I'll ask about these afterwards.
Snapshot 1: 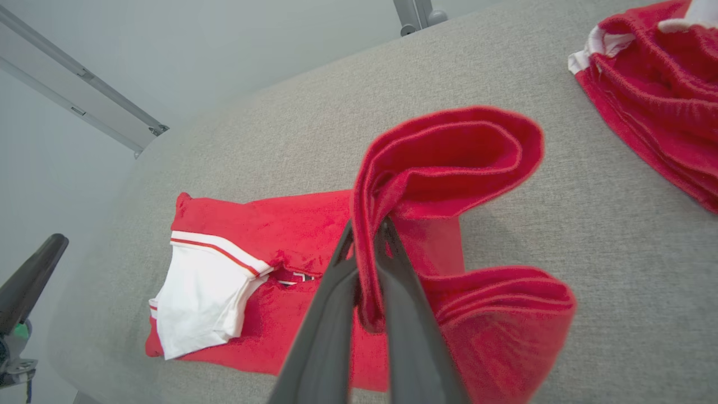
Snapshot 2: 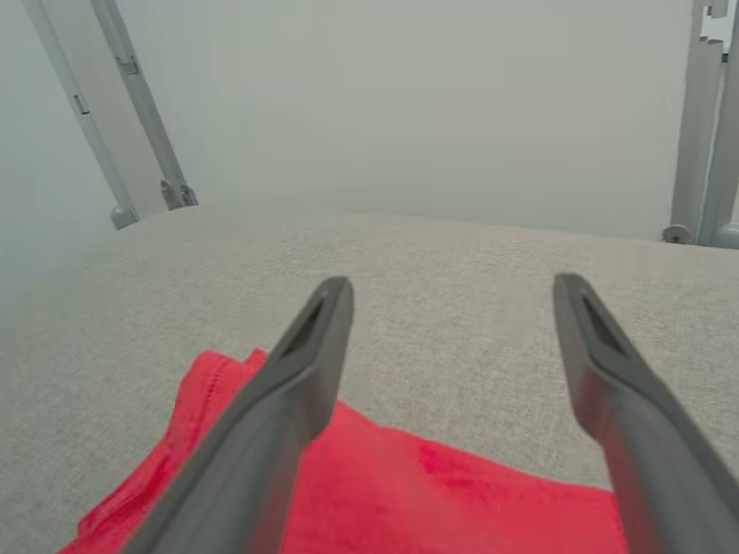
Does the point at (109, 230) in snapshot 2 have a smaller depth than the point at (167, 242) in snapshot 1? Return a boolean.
false
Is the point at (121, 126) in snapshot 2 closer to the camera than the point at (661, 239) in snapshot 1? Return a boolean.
false
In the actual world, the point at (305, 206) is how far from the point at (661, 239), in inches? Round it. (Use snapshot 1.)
approximately 10 inches
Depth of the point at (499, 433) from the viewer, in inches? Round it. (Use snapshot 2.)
approximately 10 inches
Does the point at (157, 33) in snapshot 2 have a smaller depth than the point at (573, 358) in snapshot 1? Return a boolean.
false
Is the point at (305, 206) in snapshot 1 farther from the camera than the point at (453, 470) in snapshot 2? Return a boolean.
true
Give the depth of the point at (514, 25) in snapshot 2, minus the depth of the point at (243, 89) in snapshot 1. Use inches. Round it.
-10 inches
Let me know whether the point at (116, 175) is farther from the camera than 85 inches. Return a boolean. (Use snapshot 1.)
false
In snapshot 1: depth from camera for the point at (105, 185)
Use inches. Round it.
approximately 36 inches
